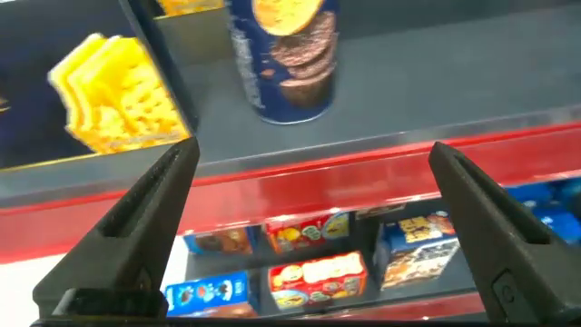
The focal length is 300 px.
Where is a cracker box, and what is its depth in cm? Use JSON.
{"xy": [315, 281], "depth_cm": 44.4}
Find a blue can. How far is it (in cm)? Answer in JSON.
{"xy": [283, 30], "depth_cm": 15.9}
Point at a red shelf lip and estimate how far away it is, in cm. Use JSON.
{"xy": [382, 176], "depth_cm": 20.0}
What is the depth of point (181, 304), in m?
0.440
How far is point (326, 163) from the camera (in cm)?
19.3
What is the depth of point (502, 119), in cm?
19.4
